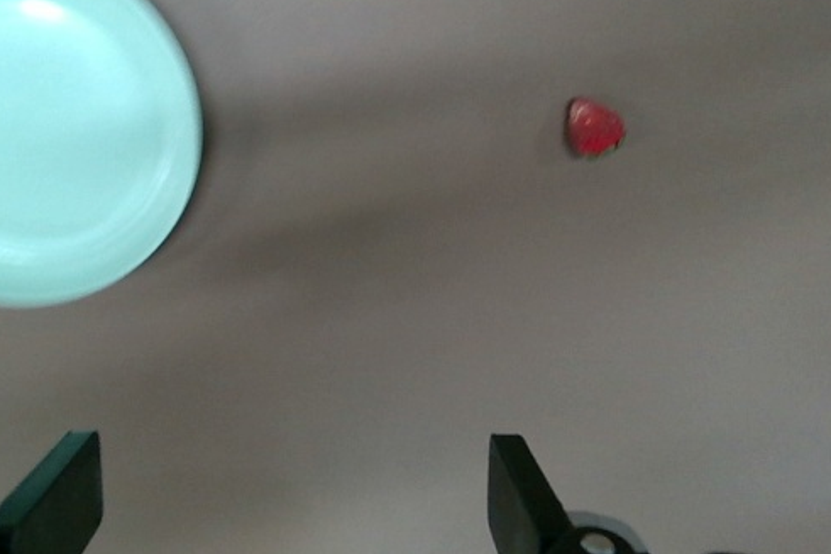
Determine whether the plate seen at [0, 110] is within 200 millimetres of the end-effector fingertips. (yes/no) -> No.
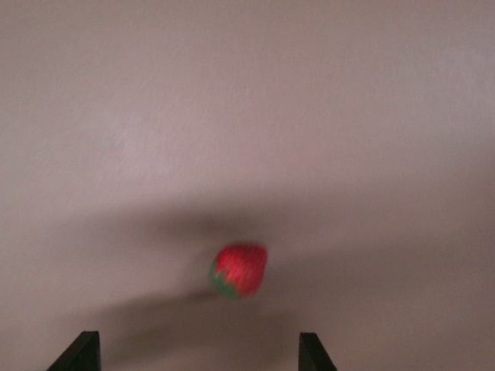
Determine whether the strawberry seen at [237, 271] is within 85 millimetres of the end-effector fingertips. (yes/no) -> Yes.
